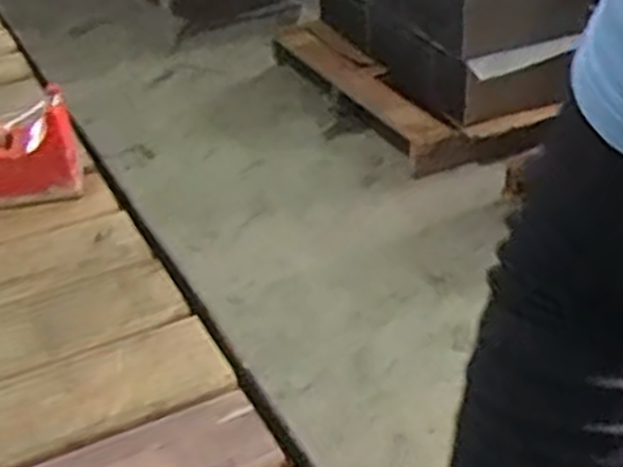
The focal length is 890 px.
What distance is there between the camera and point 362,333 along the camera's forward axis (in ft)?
5.905

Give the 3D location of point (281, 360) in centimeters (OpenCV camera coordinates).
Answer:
(-5.9, 24.8, 175.2)

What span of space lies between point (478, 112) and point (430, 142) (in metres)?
0.154

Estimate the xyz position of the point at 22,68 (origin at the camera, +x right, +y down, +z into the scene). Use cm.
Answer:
(-40.0, -22.8, 124.8)

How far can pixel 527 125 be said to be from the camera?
2.364 meters

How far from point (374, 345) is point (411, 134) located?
830 mm

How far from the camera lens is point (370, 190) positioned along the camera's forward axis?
2.320m

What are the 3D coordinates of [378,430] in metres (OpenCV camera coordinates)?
(0.118, 0.349, 1.575)

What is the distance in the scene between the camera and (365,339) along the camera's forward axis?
5.851ft

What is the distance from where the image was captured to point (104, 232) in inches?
35.46

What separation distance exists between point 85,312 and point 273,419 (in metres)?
0.213

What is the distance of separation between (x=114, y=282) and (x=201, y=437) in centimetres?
22.2

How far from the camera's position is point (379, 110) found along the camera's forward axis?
2521 millimetres

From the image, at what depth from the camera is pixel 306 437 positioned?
157.5 centimetres

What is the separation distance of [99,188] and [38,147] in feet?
0.253

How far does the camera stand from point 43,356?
0.755 m

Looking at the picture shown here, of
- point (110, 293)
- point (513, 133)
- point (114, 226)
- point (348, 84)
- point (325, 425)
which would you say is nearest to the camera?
point (110, 293)

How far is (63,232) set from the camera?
2.958ft

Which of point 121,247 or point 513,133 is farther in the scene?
point 513,133

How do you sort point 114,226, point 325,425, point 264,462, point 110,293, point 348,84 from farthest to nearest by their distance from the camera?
1. point 348,84
2. point 325,425
3. point 114,226
4. point 110,293
5. point 264,462

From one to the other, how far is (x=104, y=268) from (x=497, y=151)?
1.623 metres

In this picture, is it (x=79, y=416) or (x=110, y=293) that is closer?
(x=79, y=416)
